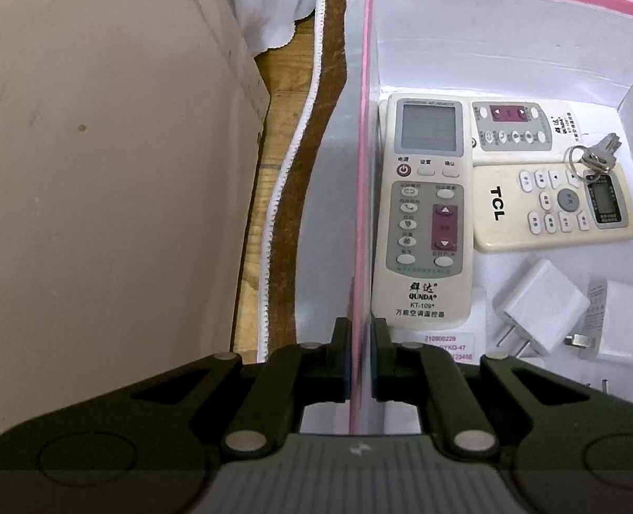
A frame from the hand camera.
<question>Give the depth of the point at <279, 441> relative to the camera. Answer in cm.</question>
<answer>6.3</answer>
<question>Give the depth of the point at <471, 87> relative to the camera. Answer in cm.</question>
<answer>24.7</answer>
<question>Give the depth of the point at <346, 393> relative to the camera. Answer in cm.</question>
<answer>9.4</answer>
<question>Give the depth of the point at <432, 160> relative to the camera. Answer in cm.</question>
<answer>20.8</answer>
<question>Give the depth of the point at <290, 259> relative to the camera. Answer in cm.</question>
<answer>24.9</answer>
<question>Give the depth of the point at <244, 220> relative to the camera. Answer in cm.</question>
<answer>25.9</answer>
